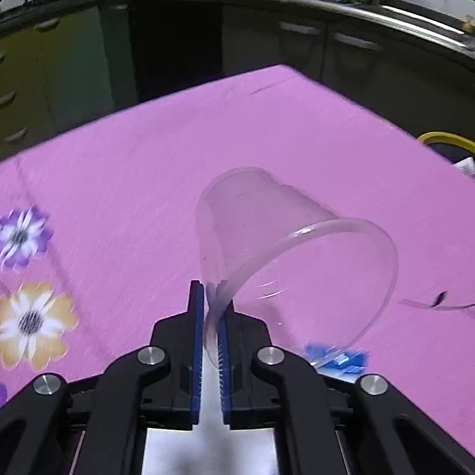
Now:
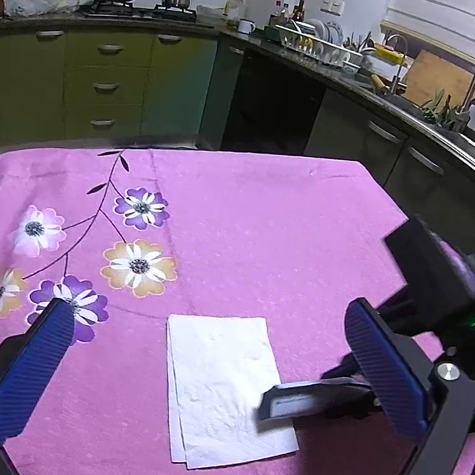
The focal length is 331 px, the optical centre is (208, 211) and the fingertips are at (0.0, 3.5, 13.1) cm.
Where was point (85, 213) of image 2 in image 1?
out of view
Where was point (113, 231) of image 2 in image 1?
out of view
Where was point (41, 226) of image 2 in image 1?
out of view
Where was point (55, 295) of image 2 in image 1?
out of view
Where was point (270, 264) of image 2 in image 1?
[198, 243]
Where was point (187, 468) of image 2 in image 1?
out of view
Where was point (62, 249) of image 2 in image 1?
out of view
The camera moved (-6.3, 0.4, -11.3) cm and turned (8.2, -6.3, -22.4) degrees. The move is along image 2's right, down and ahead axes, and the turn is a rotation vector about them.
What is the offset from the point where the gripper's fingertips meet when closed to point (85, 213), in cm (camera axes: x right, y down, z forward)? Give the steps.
Match in image 1: out of view, so can't triangulate
Depth: about 35.7 cm
Right of the camera: about -13.9 cm
Down from the camera: about 0.3 cm
Offset = (right, down, depth) - fingertips = (-13.9, 0.3, 35.7) - (0.0, 3.5, 13.1) = (-13.9, -3.2, 22.6) cm
If I closed now, would that point be between the fingertips? no
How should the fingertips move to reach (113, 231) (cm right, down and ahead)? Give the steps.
Match in image 1: out of view, so can't triangulate
Depth: about 34.8 cm
Right of the camera: about -10.2 cm
Down from the camera: about 2.2 cm
Offset = (right, down, depth) - fingertips = (-10.2, 2.2, 34.8) - (0.0, 3.5, 13.1) = (-10.2, -1.3, 21.7) cm
If I closed now, would that point be between the fingertips? no
